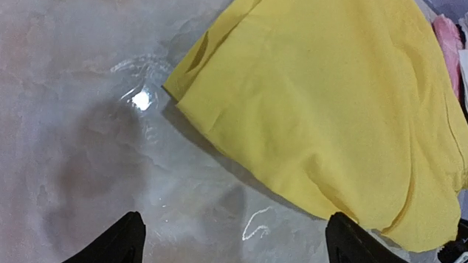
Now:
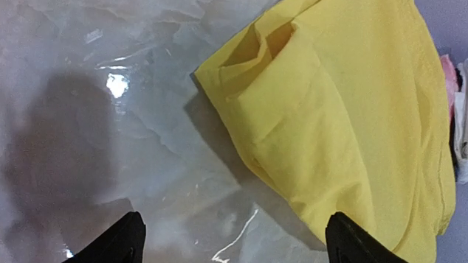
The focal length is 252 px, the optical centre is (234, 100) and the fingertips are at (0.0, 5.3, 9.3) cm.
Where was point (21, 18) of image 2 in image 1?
[27, 92]
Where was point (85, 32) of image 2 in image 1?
[77, 91]
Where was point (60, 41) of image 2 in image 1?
[61, 103]
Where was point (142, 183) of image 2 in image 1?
[145, 197]
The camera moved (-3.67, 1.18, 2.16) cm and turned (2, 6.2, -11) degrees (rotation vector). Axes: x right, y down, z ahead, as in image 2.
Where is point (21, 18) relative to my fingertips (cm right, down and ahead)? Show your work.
Same point in image 1: (27, 92)
Lens distortion: too large to triangulate
Depth ≈ 8.3 cm
Right of the camera ≈ -9.9 cm
Down from the camera ≈ -3.8 cm
From the fingertips = (right, down, depth) - fingertips = (-9.9, -3.8, 8.3) - (0.0, 5.3, 9.3) = (-9.9, -9.1, -1.0) cm
Is that point where the fingertips would close? no
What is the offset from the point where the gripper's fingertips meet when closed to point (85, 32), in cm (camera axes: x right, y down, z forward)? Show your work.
Same point in image 1: (77, 91)
Lens distortion: too large to triangulate
Depth ≈ 10.0 cm
Right of the camera ≈ -6.9 cm
Down from the camera ≈ -3.2 cm
From the fingertips = (right, down, depth) - fingertips = (-6.9, -3.2, 10.0) - (0.0, 5.3, 9.3) = (-6.9, -8.5, 0.7) cm
Is that point where the fingertips would close? no
